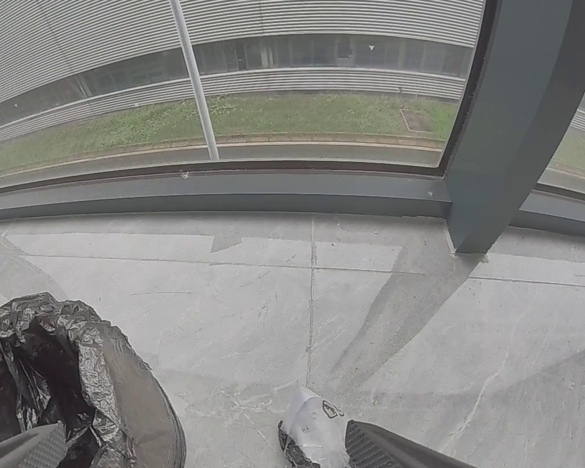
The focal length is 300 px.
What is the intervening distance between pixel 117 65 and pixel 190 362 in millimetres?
498

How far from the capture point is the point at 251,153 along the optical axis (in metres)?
0.565

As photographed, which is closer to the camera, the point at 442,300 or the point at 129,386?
the point at 129,386

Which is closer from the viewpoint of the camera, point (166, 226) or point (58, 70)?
point (58, 70)

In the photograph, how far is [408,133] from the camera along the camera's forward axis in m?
0.524

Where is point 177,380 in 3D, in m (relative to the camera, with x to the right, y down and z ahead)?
(-0.160, 0.215, 0.380)

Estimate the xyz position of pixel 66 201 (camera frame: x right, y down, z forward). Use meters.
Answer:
(-0.508, -0.093, 0.557)

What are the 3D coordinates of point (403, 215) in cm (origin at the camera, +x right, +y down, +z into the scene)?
(21.6, -3.8, 59.1)

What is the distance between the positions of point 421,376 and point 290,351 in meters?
0.198

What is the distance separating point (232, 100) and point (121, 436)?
19.27 inches

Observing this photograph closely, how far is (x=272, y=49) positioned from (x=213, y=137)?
7.58 inches

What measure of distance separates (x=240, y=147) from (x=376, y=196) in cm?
26.5

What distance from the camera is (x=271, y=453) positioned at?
328 millimetres

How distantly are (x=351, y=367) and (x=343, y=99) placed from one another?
1.333 ft

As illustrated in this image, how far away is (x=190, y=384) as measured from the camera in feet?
1.243

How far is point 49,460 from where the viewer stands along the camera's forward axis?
0.171 ft

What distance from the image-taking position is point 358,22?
15.21 inches

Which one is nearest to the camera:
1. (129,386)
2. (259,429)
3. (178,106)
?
(129,386)

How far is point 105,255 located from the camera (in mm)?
522

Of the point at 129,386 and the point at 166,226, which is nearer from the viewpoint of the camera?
the point at 129,386

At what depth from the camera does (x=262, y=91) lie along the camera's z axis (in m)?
0.468

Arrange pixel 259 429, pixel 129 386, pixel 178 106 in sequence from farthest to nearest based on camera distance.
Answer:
pixel 178 106, pixel 259 429, pixel 129 386

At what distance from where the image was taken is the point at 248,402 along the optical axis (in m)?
0.370
